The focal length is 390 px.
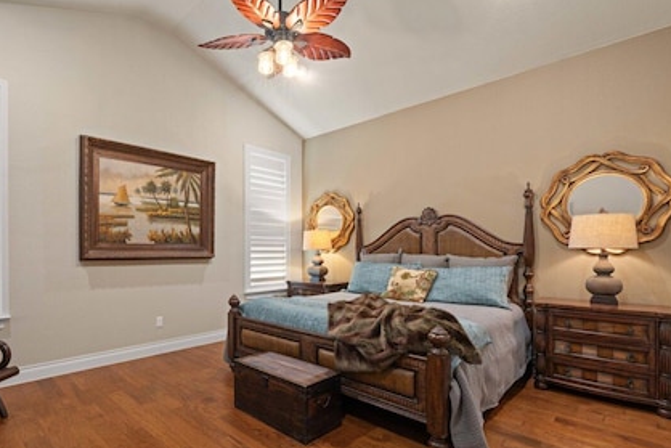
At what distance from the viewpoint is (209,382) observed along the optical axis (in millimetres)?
3075

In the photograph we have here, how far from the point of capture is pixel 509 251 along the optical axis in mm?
4046

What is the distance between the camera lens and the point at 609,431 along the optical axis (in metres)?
2.69

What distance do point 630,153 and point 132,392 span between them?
4.44 m

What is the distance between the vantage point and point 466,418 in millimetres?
2201

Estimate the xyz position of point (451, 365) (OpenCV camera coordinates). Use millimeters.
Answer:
(620, 807, 2292)

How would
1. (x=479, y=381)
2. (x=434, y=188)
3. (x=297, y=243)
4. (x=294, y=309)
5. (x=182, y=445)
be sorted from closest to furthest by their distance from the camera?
(x=182, y=445)
(x=479, y=381)
(x=294, y=309)
(x=434, y=188)
(x=297, y=243)

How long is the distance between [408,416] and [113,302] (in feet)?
9.53

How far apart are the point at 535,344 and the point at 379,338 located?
167cm

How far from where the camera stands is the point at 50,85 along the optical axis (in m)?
3.17

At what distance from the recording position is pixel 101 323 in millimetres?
3385

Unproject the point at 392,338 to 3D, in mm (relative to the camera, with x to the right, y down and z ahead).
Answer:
(312, 699, 2407)

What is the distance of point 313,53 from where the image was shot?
2.78 m

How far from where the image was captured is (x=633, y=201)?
11.8ft

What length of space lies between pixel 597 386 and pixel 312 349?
2.11 m

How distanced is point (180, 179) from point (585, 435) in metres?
3.98

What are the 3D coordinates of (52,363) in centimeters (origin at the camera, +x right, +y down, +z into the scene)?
(-254, 125, 300)

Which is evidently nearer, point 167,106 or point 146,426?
point 146,426

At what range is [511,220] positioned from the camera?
163 inches

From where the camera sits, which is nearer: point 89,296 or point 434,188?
point 89,296

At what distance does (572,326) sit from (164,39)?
184 inches

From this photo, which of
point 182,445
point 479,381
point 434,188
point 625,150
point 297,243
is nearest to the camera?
point 182,445

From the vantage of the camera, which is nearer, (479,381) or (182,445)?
(182,445)
